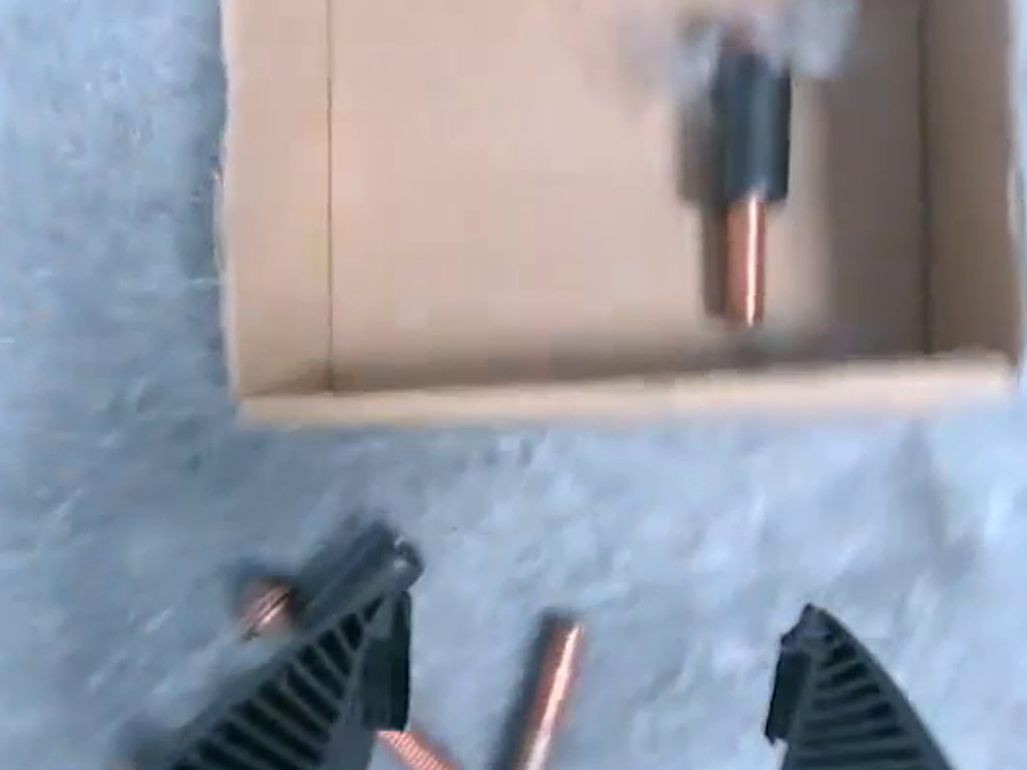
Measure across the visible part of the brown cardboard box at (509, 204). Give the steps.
Actual size ≈ 15.9 cm
Opposite edges: (222, 204), (1020, 204)
Apparent size = 1020 − 222 = 798 px
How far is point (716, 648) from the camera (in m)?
0.215
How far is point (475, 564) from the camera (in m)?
0.233
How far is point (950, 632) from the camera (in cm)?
20.1
